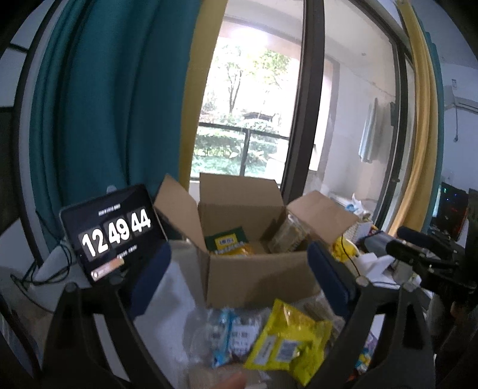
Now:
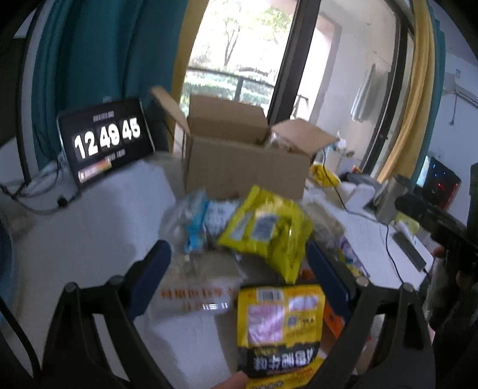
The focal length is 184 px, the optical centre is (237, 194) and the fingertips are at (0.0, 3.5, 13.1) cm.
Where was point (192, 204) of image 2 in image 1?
[215, 321]
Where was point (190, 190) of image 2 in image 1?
[211, 303]
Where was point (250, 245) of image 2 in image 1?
[273, 365]
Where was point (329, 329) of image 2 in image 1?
out of view
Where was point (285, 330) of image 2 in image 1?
out of view
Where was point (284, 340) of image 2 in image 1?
out of view
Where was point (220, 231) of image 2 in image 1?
[245, 353]
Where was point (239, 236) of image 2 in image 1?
[264, 361]
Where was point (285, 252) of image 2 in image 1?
[305, 368]
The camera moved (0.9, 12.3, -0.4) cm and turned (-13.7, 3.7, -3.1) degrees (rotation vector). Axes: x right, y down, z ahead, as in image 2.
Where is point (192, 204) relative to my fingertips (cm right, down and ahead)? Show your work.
In image 1: (215, 321)
Lens distortion: too large to triangulate
Depth by eye ≈ 24.3 cm
Right of the camera ≈ -6.2 cm
Down from the camera ≈ 1.5 cm
Offset = (right, down, depth) - fingertips = (-6.2, 1.5, 24.3) - (0.0, 3.5, 13.1) = (-6.2, -2.0, 11.2) cm
If I closed now, would that point be between the fingertips? no
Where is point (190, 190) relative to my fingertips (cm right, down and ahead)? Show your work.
In image 1: (211, 303)
Lens distortion: too large to triangulate
Depth by eye ≈ 31.7 cm
Right of the camera ≈ -8.4 cm
Down from the camera ≈ -0.6 cm
Offset = (right, down, depth) - fingertips = (-8.4, -0.6, 31.7) - (0.0, 3.5, 13.1) = (-8.4, -4.1, 18.6) cm
If I closed now, would that point be between the fingertips? no
